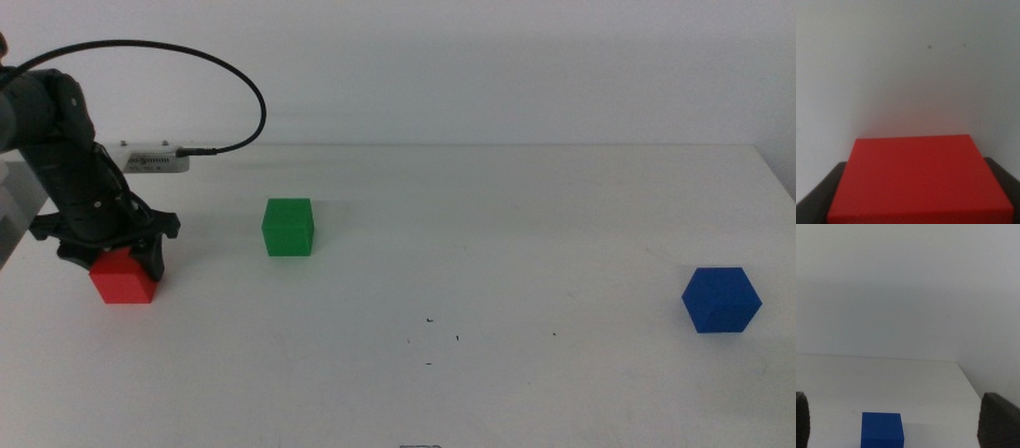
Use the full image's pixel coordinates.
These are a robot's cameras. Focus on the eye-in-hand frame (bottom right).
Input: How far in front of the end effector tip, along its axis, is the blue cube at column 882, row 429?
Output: 17.9 cm
